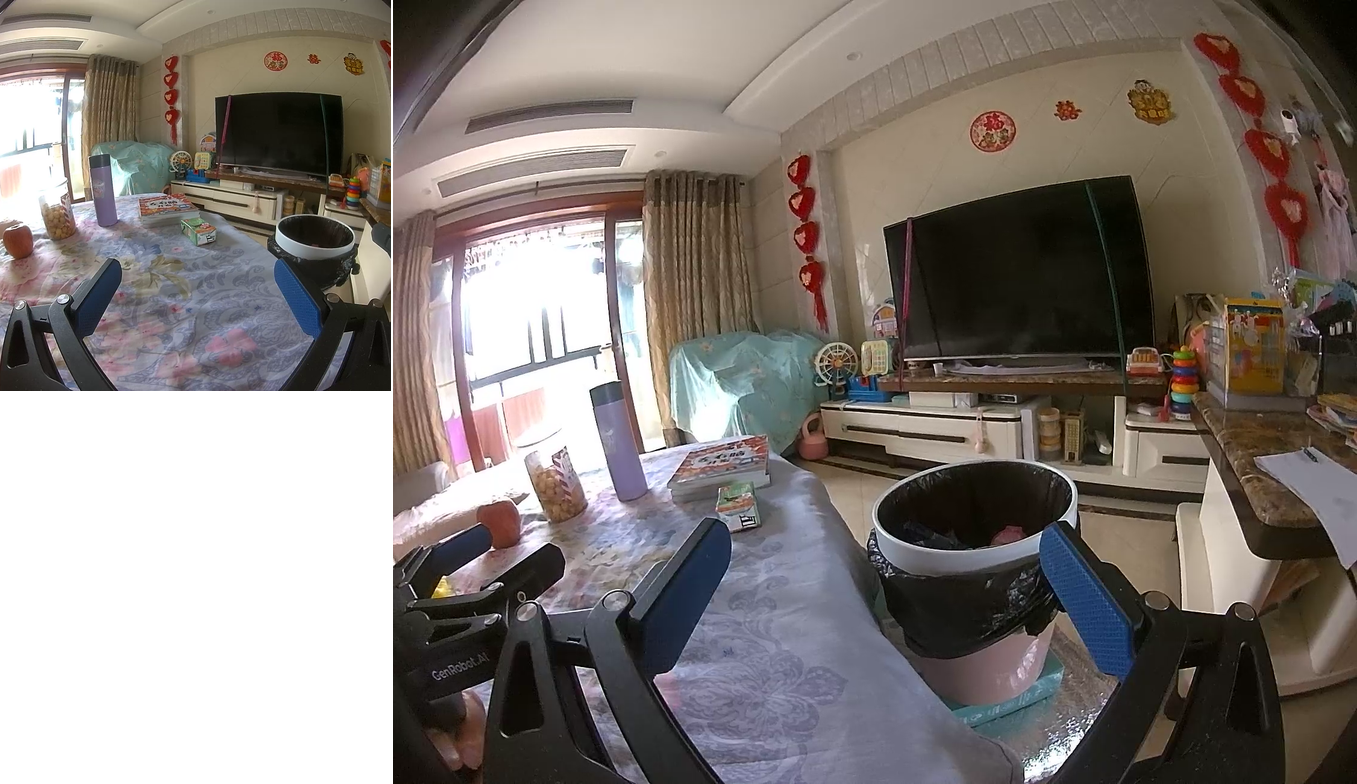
Along the viewing direction, how far away is the spot at x=594, y=311, in centimetres?
Answer: 233
Estimate depth: the spot at x=926, y=401. Use centimetres.
Answer: 162
Checking: how far is the green carton seen at x=738, y=508 from my camera right now, in centimetres?
Answer: 38
Please tell me the depth of the dark television seen at x=1020, y=272 as seen from the camera. Use centimetres.
Answer: 136
Tell me the distance from the viewpoint to the spot at x=1091, y=289. Use centimetres.
Answer: 119
Measure the straight-line distance from the spot at x=988, y=222 to the dark television seen at x=1020, y=272. Use centimetres.
Answer: 26
